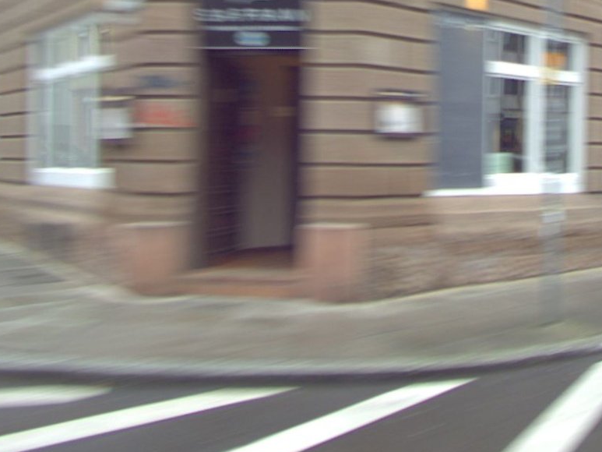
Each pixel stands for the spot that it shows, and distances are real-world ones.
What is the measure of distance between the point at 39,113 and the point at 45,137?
0.30 meters

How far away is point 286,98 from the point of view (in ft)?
29.4

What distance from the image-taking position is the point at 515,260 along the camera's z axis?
316 inches

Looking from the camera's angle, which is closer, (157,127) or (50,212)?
(157,127)

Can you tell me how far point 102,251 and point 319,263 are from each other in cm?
231

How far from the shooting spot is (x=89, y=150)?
28.8 feet

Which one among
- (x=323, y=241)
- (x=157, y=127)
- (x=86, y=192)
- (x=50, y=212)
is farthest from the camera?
(x=50, y=212)

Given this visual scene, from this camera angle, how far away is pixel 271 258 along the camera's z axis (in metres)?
8.58

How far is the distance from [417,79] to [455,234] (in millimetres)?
1508

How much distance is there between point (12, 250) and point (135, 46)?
3.68 metres

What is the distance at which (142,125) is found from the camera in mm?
7326

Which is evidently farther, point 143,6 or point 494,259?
point 494,259

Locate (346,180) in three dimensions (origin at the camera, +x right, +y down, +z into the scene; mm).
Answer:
(422, -393, 6989)

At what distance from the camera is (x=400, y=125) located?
7177mm

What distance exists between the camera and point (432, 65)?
7.32 m

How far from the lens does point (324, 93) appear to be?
700 cm

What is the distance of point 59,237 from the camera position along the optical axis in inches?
350

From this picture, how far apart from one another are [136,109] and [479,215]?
3473 mm

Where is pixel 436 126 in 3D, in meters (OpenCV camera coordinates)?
(1.32, -0.93, 7.39)

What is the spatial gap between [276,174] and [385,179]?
85.8 inches

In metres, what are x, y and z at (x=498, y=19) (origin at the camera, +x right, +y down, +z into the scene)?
(2.11, -2.12, 7.96)

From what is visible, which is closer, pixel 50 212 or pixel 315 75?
pixel 315 75

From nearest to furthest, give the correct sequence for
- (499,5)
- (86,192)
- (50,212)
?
(499,5), (86,192), (50,212)
